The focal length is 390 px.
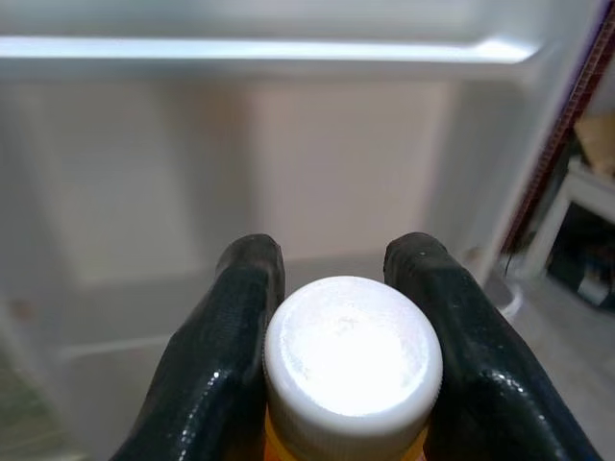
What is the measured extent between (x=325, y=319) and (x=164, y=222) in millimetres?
242

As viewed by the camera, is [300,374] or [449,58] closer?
[300,374]

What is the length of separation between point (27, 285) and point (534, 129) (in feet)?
1.138

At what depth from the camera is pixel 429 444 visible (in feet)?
0.220

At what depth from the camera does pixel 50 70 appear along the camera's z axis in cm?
17.5

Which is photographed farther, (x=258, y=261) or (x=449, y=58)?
(x=449, y=58)

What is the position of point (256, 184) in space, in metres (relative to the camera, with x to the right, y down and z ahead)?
(-0.037, -0.030, 0.285)

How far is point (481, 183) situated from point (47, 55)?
284 millimetres

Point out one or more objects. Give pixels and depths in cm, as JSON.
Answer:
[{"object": "white cap", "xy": [353, 354], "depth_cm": 6.0}]

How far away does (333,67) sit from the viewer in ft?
0.689

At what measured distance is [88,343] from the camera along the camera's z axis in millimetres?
296

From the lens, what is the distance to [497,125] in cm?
26.5

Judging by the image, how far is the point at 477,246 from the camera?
0.329 metres

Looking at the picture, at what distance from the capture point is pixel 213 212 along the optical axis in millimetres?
288

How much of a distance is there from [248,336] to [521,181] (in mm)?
280

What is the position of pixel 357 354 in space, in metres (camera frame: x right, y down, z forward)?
(0.008, 0.020, 0.060)

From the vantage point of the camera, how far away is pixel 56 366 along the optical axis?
0.285 meters

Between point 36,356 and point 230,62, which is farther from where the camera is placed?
point 36,356
